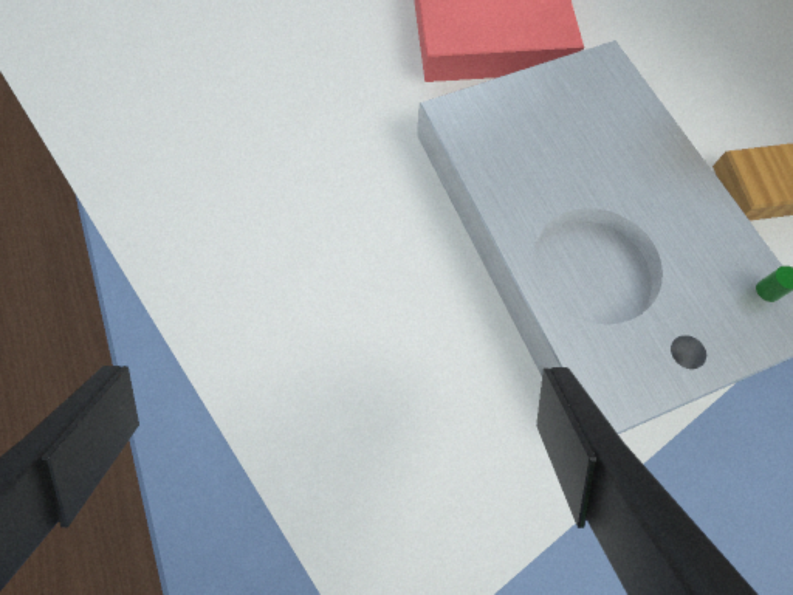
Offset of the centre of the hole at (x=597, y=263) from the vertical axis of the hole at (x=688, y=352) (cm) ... 3.2
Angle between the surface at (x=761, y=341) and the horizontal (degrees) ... 0
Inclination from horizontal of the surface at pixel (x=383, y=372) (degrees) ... 0
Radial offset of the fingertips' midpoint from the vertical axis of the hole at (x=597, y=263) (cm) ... 7.9
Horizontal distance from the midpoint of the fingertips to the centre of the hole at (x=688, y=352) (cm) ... 8.8
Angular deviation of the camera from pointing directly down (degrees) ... 23
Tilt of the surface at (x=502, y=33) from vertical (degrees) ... 90
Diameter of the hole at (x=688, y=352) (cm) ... 0.9
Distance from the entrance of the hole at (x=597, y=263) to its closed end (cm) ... 0.7
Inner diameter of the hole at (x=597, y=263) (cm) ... 3.5
